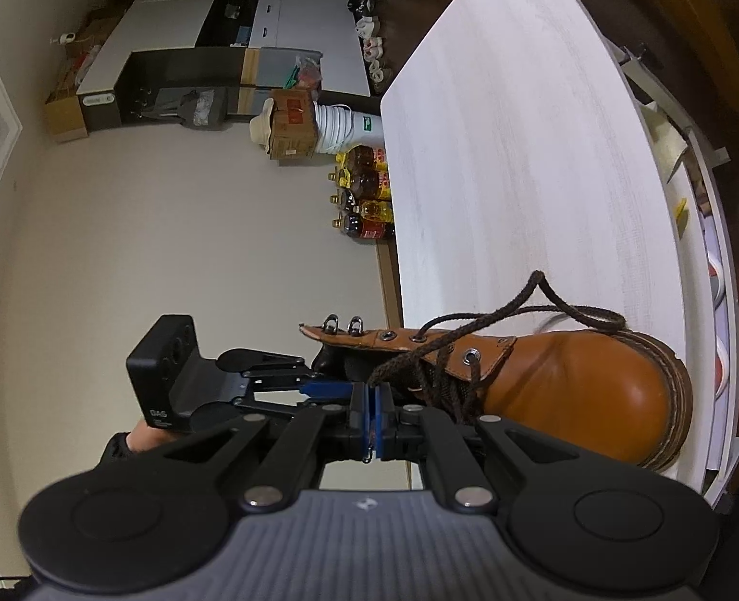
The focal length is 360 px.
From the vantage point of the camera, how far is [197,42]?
163.3 cm

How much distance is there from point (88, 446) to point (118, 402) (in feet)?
1.048

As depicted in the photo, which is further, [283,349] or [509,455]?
[283,349]

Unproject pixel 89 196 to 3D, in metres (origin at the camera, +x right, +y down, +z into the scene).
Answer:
(-1.644, -0.631, 1.589)

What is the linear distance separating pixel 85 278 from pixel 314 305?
1.306 m

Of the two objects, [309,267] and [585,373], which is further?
[309,267]

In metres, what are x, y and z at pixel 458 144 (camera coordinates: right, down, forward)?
(0.102, -0.179, 0.378)

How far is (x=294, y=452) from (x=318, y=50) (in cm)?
241.4

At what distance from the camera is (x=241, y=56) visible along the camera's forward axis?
175.6 cm

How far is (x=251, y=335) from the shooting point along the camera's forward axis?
5.677 ft

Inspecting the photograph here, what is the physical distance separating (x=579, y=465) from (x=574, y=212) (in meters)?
0.230

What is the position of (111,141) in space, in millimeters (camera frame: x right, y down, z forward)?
(-1630, -1029, 1694)

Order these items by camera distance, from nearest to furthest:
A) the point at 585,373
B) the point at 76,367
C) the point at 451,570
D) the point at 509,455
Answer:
the point at 451,570, the point at 509,455, the point at 585,373, the point at 76,367

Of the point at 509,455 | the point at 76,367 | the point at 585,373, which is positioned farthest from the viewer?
the point at 76,367

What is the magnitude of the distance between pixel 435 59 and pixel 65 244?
2105 millimetres

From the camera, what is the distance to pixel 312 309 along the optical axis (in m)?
1.846

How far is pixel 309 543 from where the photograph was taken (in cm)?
4.4

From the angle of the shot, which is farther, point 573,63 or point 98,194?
point 98,194

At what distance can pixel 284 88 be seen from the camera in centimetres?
195.5

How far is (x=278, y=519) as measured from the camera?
49 mm

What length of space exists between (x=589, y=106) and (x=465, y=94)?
18.5 centimetres

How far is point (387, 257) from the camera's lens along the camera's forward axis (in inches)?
80.19

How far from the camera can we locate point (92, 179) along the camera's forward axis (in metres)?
1.609
